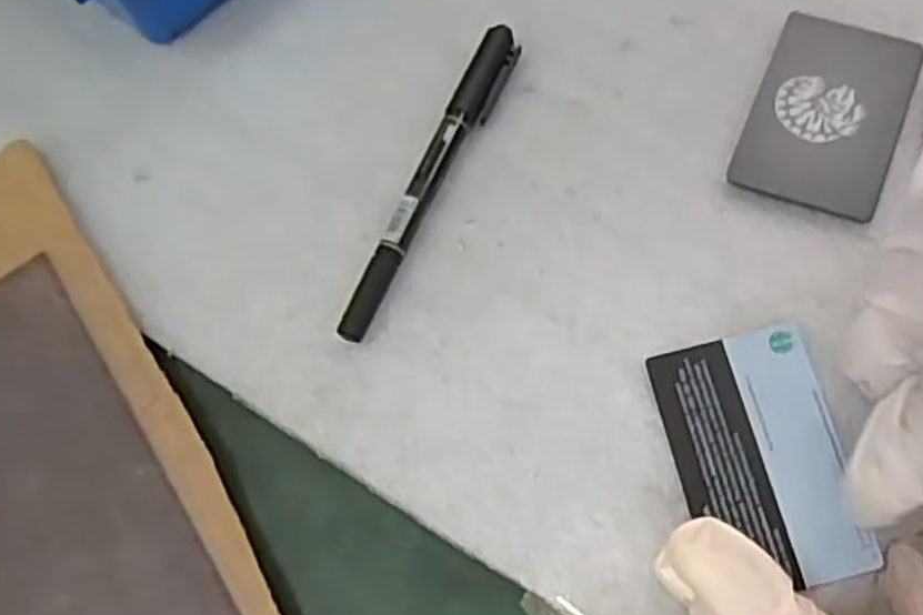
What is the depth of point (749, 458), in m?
0.274
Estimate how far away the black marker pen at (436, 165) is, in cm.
31.4
